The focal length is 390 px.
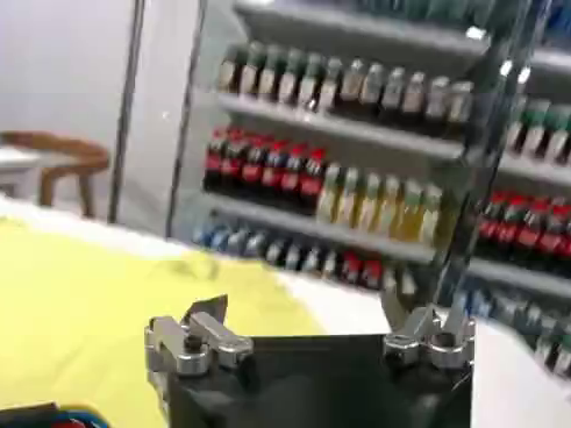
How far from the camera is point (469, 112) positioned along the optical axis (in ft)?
4.072

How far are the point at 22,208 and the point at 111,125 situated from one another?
1.511m

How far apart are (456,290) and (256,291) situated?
2.941 ft

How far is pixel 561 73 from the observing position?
4.021ft

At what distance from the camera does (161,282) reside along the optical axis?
513 millimetres

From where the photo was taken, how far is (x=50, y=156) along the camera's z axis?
5.947ft

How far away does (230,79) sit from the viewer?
53.34 inches

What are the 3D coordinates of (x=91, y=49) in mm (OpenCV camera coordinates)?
(-995, -842, 2007)

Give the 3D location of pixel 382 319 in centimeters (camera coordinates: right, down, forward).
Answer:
(13.7, 14.9, 53.9)

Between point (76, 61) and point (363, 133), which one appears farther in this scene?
point (76, 61)

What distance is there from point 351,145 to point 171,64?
1006mm

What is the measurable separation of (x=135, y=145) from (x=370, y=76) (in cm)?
132.0

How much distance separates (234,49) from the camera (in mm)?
1362

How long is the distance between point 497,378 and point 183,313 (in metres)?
0.379

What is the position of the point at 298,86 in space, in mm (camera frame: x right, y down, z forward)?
(45, -437, 1330)

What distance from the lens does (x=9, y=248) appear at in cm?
52.1

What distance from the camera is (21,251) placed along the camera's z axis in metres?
0.516

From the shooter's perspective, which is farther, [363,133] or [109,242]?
[363,133]

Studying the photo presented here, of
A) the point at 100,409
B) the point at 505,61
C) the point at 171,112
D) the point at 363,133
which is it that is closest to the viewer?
the point at 100,409

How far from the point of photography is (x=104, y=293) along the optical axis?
455mm

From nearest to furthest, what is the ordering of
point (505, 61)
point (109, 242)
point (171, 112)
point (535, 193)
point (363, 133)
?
point (109, 242), point (505, 61), point (363, 133), point (535, 193), point (171, 112)

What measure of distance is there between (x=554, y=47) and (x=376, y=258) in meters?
0.869

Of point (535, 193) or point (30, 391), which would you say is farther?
point (535, 193)
